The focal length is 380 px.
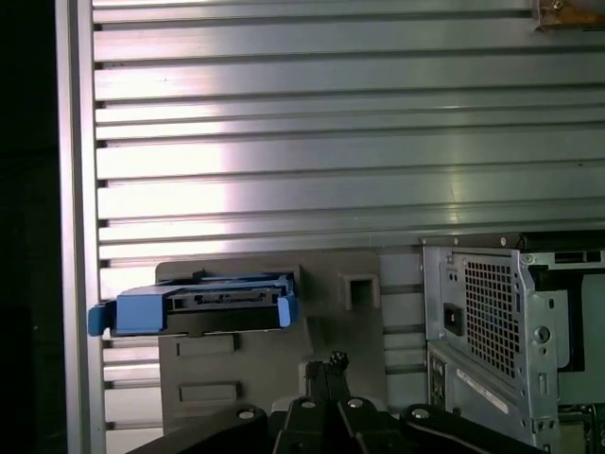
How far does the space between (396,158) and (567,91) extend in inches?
7.62

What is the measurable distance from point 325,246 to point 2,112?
51.59 inches

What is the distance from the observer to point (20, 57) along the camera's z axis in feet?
3.833

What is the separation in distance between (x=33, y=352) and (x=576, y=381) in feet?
4.551

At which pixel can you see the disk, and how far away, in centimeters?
(203, 306), 21.5 centimeters

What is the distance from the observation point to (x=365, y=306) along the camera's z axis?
366 mm

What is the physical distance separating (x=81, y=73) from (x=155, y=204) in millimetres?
153

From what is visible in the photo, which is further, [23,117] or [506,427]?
[23,117]

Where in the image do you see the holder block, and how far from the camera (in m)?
(364, 326), 0.365 m

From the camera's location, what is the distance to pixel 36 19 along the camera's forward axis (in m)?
1.173

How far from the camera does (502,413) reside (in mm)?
229

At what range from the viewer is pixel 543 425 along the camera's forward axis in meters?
0.201

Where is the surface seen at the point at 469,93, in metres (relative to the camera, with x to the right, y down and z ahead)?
(0.170, -0.141, 0.380)

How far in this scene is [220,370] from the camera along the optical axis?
356 mm

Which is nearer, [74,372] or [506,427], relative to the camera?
[506,427]

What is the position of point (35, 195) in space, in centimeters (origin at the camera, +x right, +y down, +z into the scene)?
(-83.8, -11.3, 115.9)

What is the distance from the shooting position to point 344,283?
32.6 centimetres

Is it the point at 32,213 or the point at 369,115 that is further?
the point at 32,213

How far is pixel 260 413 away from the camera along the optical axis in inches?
4.24
